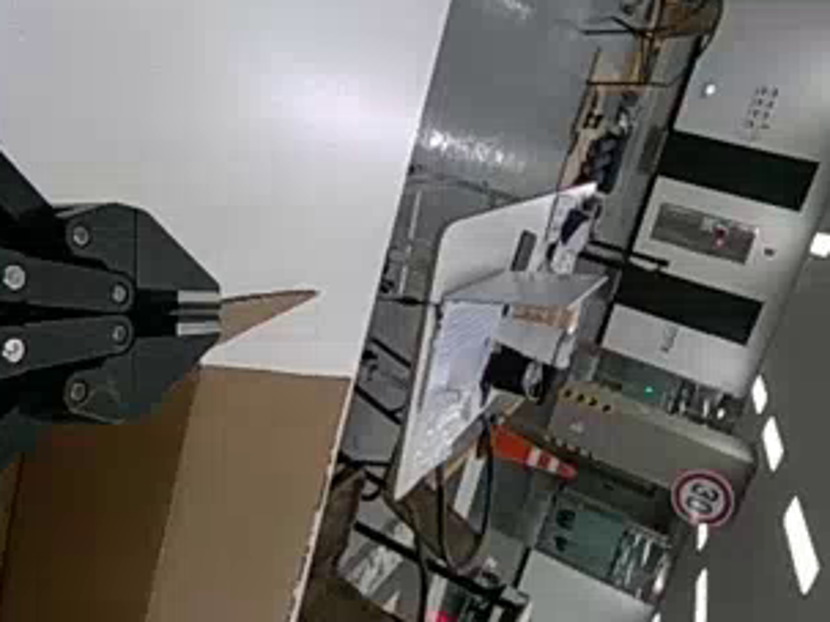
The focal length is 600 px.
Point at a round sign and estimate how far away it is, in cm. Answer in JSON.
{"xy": [702, 491], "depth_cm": 459.1}
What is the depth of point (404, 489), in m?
1.251
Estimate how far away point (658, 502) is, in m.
11.138
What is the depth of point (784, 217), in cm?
907.9
